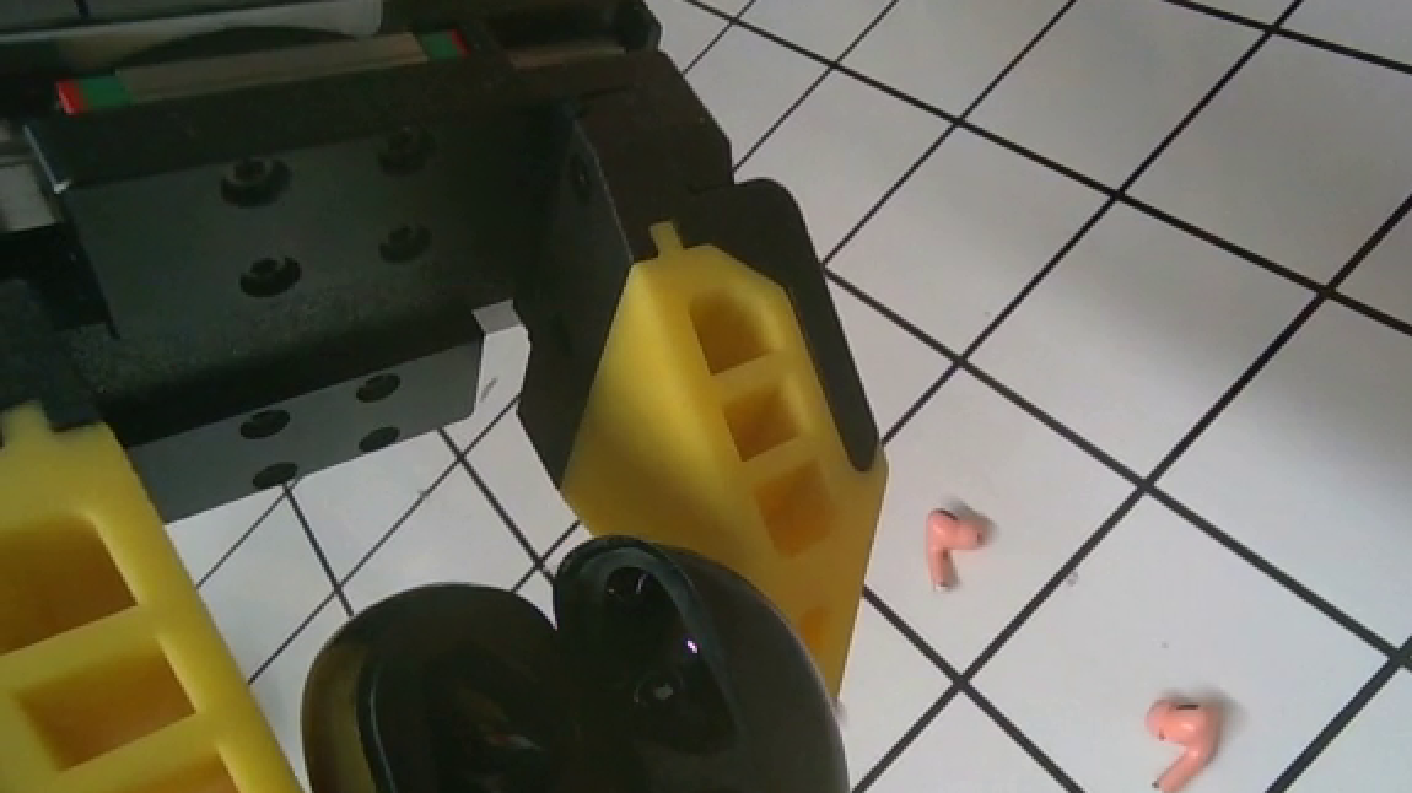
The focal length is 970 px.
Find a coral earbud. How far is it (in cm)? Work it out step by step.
Position in the image: (1187, 723)
Edges: (1183, 700), (1183, 784)
Apparent size = 784 - 700 = 84 px
Actual size ≈ 2.7 cm
Depth = focal length × actual size / apparent size = 970 × 2.7 / 84 = 31.2 cm
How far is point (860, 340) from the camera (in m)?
0.448
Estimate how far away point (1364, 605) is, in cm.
31.2
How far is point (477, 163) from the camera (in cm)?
11.5
